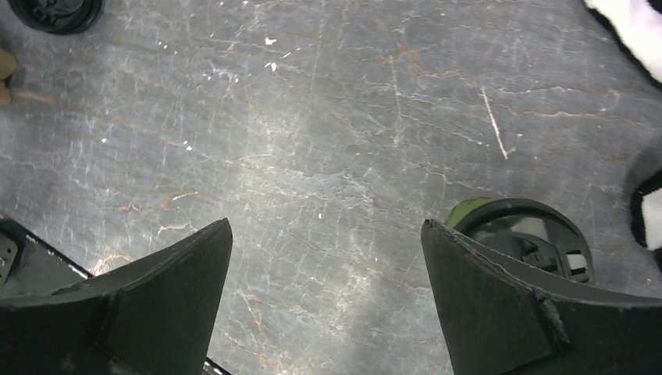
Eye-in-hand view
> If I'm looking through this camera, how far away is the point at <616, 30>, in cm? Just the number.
27.8
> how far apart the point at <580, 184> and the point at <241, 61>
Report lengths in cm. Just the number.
34.5
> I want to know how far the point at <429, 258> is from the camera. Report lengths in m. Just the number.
0.139
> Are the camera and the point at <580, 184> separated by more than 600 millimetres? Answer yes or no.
no
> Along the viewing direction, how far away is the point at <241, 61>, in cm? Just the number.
34.6
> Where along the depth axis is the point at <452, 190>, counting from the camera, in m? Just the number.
0.324
